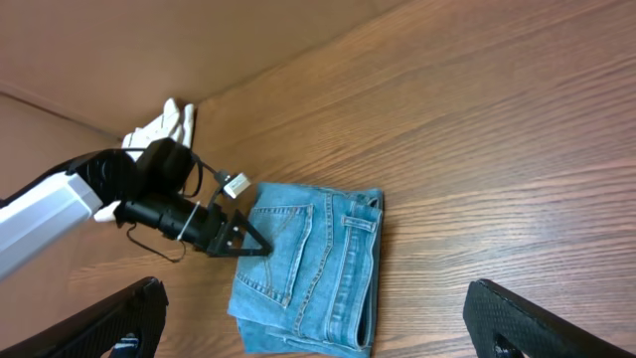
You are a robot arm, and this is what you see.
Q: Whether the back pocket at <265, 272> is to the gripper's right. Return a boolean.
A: false
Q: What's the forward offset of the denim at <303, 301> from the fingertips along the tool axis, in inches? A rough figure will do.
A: ~9 in
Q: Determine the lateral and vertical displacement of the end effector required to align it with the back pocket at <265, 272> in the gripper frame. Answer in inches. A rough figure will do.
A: 3 in to the left, then 10 in down
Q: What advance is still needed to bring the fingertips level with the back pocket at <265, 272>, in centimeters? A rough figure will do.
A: ~30 cm
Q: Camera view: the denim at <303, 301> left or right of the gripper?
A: left
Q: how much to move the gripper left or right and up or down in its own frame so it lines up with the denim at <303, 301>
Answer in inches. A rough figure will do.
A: 1 in to the left, then 10 in down
